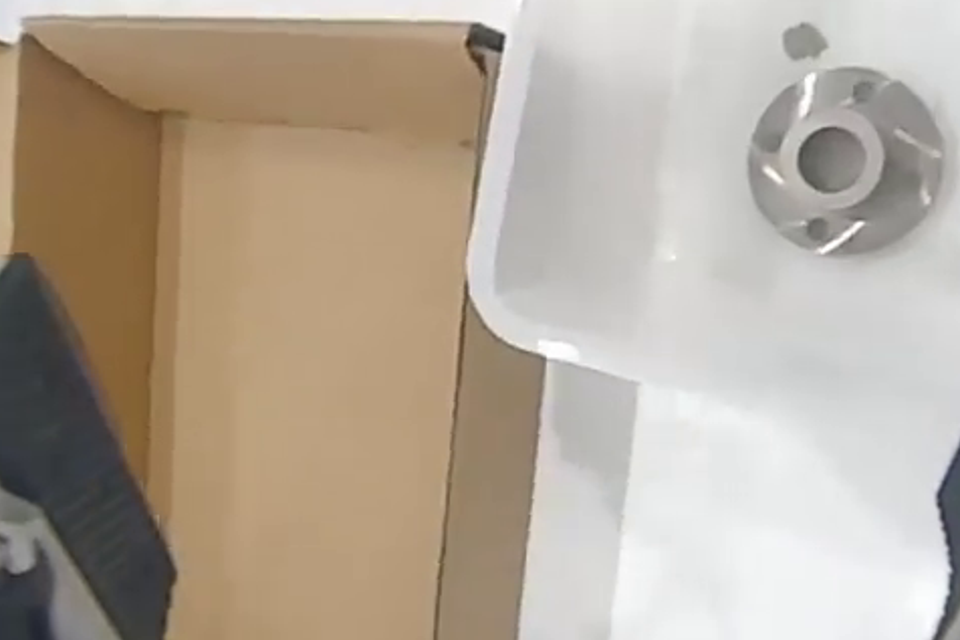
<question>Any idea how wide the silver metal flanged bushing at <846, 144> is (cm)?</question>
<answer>5.3</answer>
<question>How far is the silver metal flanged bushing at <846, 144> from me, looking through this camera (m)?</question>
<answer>0.271</answer>
